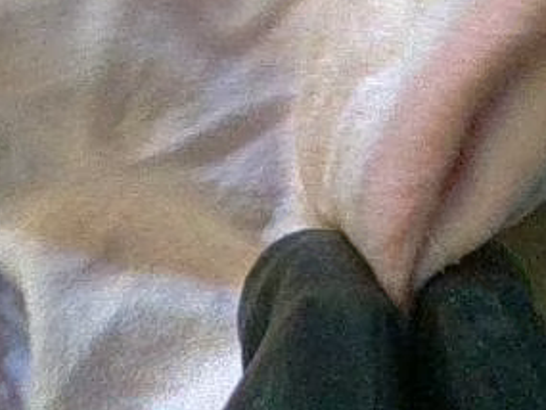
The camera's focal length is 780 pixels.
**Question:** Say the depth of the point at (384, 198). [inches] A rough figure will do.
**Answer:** 3 inches.

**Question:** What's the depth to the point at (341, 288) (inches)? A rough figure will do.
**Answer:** 3 inches.

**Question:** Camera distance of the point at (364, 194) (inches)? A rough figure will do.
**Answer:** 3 inches.

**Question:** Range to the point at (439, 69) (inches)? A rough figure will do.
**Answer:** 3 inches.

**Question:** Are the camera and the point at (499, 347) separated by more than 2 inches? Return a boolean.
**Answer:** True

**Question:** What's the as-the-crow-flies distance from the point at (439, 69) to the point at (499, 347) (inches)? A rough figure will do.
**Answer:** 1 inch.

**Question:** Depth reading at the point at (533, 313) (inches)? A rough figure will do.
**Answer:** 3 inches.

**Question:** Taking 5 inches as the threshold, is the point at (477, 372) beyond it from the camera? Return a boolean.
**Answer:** False

